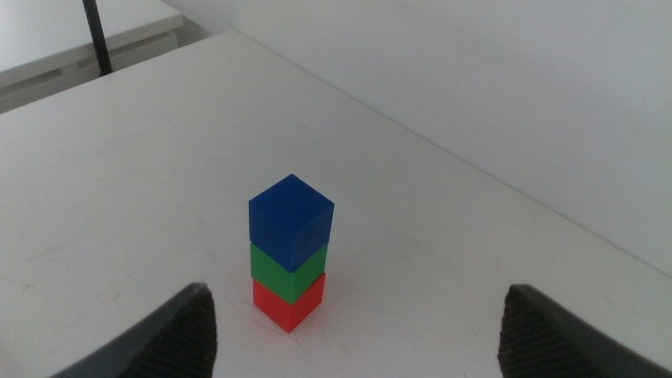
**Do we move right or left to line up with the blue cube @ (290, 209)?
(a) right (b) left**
b

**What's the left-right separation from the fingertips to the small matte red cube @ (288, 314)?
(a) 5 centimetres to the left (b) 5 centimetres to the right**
a

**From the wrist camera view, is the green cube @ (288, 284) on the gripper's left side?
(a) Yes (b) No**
a

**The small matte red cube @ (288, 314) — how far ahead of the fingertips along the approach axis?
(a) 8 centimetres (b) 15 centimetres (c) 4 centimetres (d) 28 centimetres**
d

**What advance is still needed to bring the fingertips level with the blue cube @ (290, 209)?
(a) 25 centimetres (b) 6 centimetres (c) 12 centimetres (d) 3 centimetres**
a

